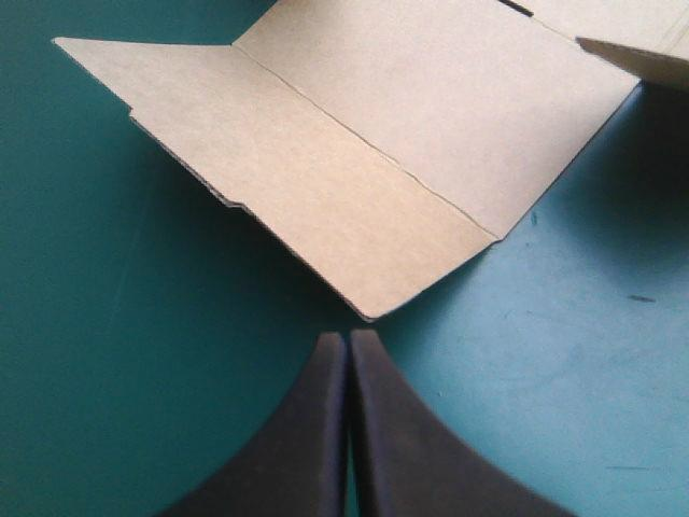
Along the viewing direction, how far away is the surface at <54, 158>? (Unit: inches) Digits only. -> 11.6
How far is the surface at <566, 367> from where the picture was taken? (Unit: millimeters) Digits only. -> 215
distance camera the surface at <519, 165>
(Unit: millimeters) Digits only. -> 249
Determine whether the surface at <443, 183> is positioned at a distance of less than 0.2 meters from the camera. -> No
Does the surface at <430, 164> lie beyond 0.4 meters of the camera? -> No
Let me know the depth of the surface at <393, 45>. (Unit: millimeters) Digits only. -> 286
